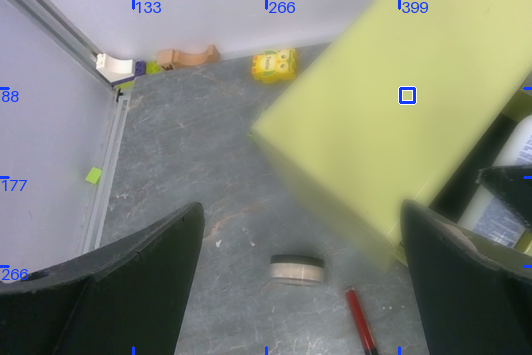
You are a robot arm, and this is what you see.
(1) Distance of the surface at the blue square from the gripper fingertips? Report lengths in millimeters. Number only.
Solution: 168
